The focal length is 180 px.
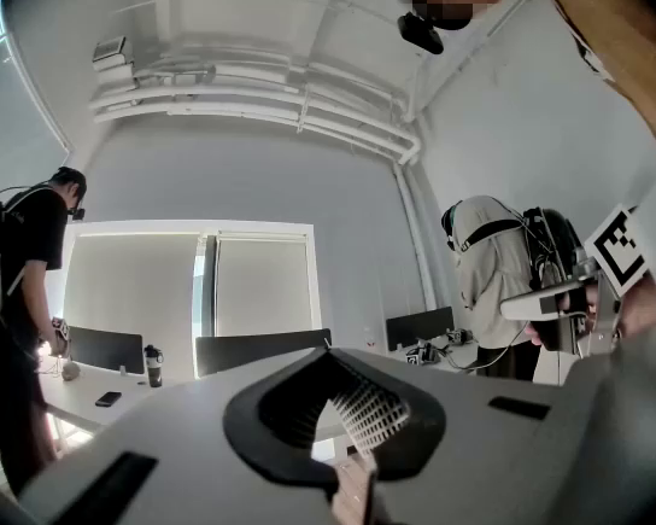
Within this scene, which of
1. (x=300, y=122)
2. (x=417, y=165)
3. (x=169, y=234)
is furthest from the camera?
(x=417, y=165)

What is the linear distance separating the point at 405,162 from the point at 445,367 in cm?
226.6

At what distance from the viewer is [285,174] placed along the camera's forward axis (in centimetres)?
146.6

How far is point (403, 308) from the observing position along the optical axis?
4.969 ft

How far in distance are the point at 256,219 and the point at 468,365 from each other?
154.4cm

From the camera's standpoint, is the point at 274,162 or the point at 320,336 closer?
the point at 320,336

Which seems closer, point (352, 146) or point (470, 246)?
point (470, 246)

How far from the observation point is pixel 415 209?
193.2cm

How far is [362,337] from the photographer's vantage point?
1286 mm

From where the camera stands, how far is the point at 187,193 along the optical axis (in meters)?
1.104

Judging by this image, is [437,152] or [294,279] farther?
[437,152]

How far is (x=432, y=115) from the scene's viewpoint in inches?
77.14

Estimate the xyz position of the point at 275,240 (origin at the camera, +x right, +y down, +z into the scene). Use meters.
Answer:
(-0.428, -0.178, 1.448)

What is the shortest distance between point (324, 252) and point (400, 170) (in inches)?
61.35

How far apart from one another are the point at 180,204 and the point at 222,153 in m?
0.598

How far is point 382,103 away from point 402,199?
1.521m

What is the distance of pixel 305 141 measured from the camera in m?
1.702

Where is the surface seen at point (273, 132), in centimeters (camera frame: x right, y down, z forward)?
(-56.2, -133.7, 159.2)

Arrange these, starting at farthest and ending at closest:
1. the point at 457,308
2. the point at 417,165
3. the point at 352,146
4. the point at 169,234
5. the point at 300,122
the point at 417,165 → the point at 352,146 → the point at 457,308 → the point at 300,122 → the point at 169,234

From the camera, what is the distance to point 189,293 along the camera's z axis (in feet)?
3.489

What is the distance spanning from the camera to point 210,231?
1239 mm

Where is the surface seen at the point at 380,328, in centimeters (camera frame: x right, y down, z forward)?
(41.6, 52.8, 136.7)

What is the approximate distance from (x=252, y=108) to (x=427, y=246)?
2127mm
